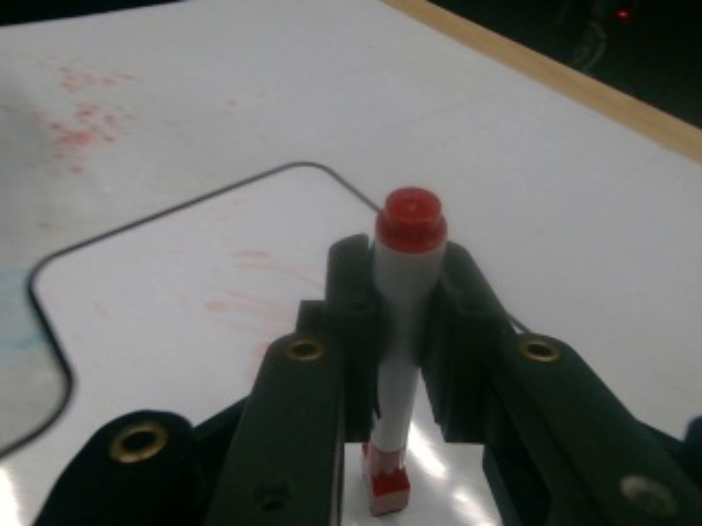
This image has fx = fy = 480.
**Question:** What is the range offset of the surface at (209, 176) behind the white-barrelled marker seen at (395, 329)?
**Answer:** The surface at (209, 176) is 17.8cm farther back.

**Question:** What is the range offset of the surface at (273, 40) behind the surface at (659, 183)?
**Answer:** The surface at (273, 40) is 9.9cm farther back.

**Question:** What is the range offset of the surface at (75, 270) behind the surface at (483, 327)?
**Answer:** The surface at (75, 270) is 13.5cm farther back.

**Question:** Compare the depth of the surface at (393, 220) and the surface at (12, 375). Which is farther?
**Answer:** The surface at (12, 375) is more distant.

